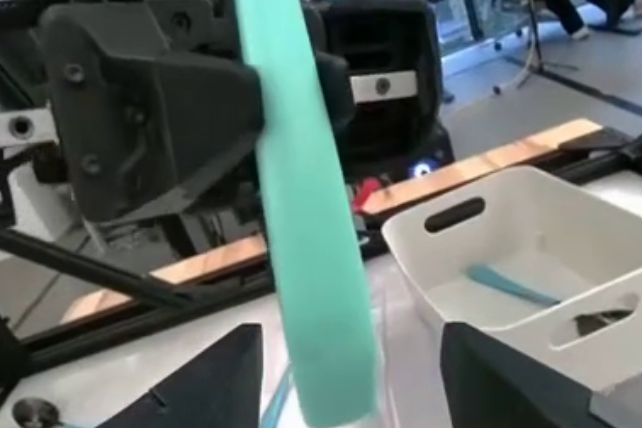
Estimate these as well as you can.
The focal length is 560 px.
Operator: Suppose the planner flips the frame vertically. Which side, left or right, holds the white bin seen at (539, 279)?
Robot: Right
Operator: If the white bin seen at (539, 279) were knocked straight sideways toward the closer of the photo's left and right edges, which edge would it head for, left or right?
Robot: Right
